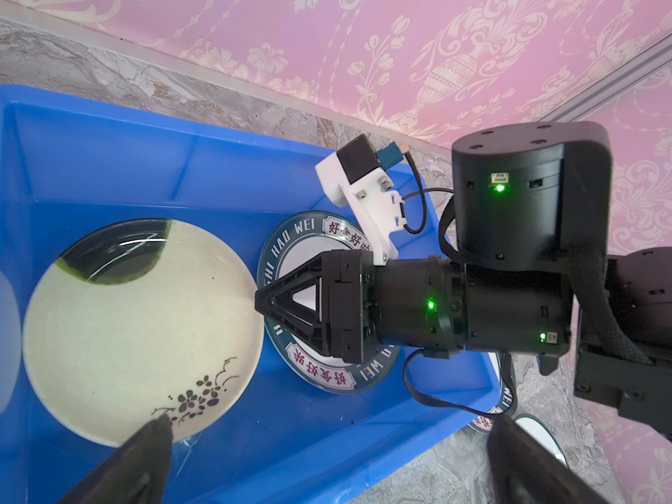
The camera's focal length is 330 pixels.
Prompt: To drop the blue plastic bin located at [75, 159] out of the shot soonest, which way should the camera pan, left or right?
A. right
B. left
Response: A.

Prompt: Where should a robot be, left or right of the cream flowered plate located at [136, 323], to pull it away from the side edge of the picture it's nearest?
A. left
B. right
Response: B.

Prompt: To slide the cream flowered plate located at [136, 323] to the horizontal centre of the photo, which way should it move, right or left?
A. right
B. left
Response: A.

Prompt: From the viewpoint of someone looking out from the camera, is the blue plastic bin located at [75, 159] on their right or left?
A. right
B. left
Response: B.

